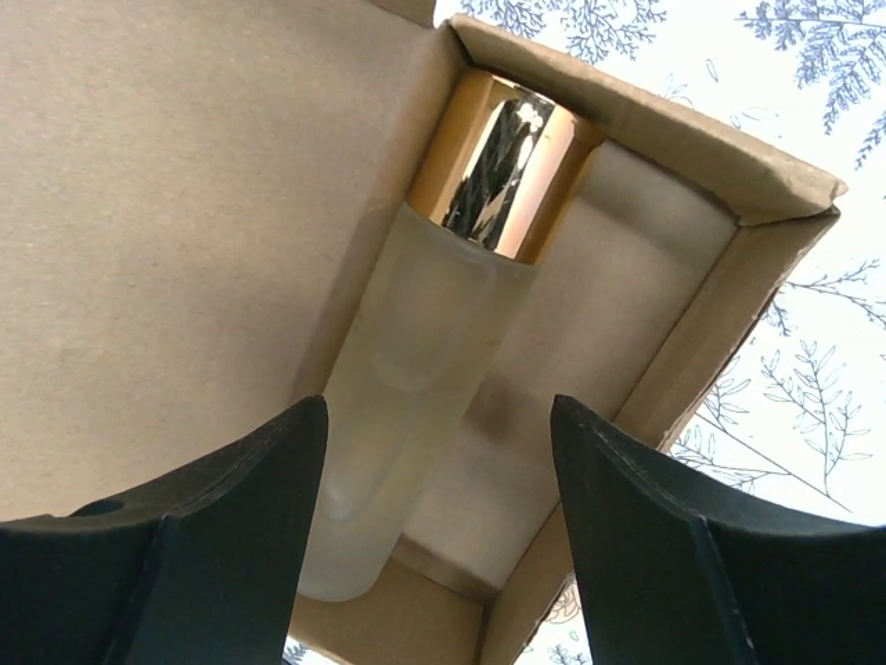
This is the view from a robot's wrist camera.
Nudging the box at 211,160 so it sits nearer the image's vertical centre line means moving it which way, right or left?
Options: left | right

right

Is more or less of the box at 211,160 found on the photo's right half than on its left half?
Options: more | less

less

